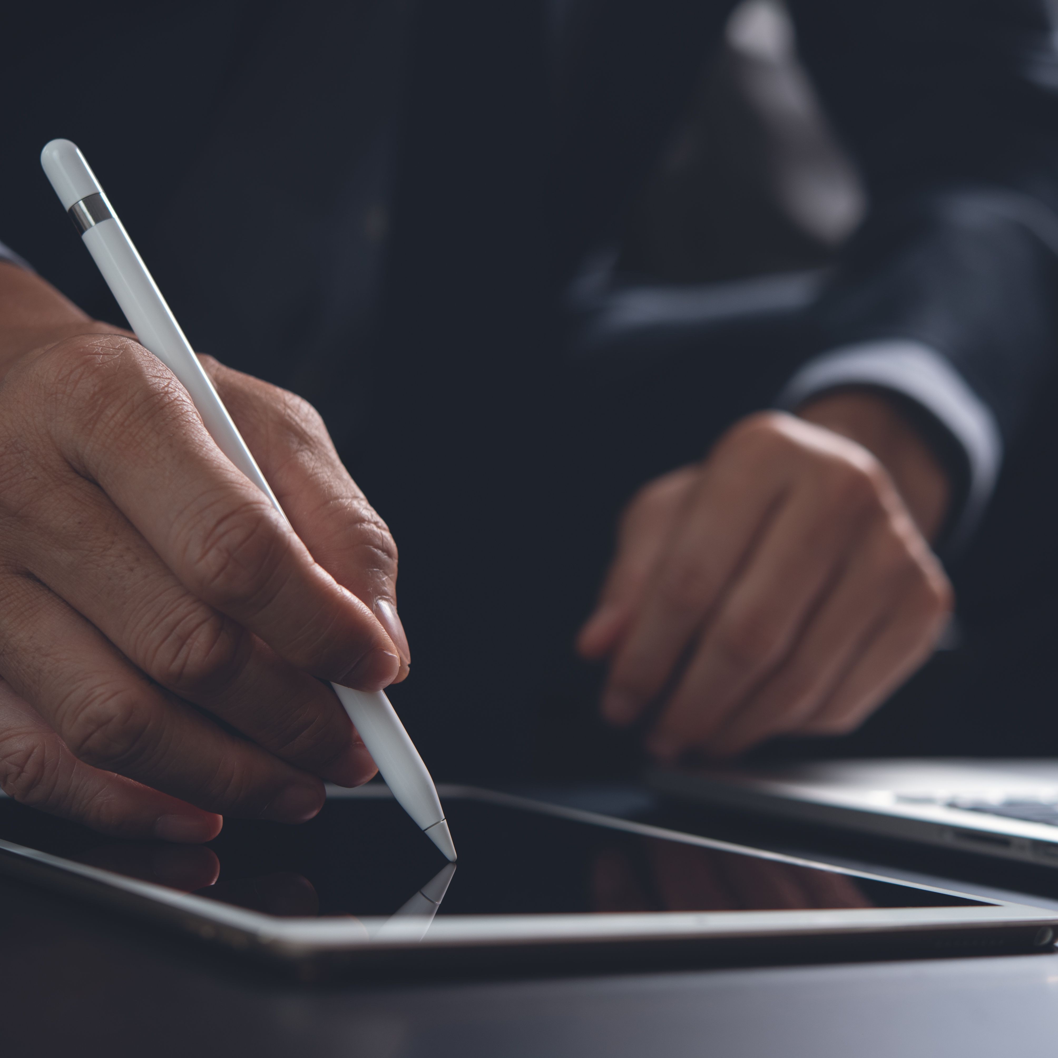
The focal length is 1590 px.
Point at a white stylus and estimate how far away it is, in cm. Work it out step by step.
Position in the image: (231, 444)
Opposite edges: (53, 140), (453, 856)
Span in pixels = √((453 - 53)² + (856 - 140)²) = 820 px
True span ≈ 16.5 cm
Distance = focal length × true span / span in pixels = 1590 × 16.5 / 820 = 32.0 cm
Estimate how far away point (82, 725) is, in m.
0.313
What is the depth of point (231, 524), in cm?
29.4
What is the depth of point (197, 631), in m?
0.306
